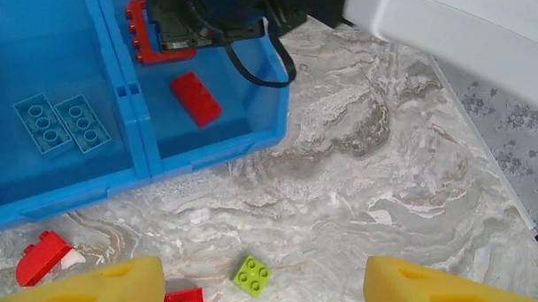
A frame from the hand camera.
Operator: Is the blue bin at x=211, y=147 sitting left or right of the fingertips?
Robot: Pretty sure it's left.
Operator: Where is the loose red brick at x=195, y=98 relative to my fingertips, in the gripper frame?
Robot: Move 0.082 m to the left, 0.057 m down and 0.329 m forward.
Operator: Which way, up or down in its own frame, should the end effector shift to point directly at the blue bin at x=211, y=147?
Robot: In the gripper's own frame, the vertical direction toward the blue bin at x=211, y=147 is down.
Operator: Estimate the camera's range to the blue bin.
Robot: About 0.363 m from the camera.
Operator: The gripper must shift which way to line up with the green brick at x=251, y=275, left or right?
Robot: Left, I think.
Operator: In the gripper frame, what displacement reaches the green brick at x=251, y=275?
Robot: The hand-frame displacement from the fingertips to the green brick at x=251, y=275 is 0.011 m to the left, 0.208 m down and 0.200 m forward.
